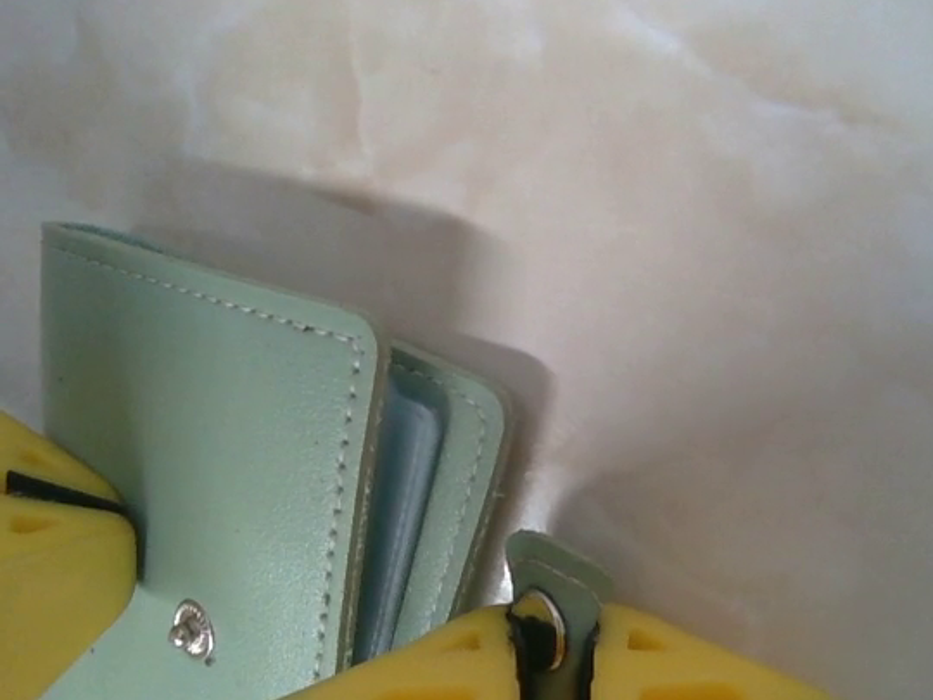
which direction should the robot hand go, and how much, to face the card holder at (x=304, y=464) straight on
A. left: 3.1 cm and down: 2.7 cm B. right: 3.1 cm and up: 2.7 cm C. right: 3.1 cm and down: 2.7 cm D. left: 3.1 cm and up: 2.7 cm
=> D. left: 3.1 cm and up: 2.7 cm
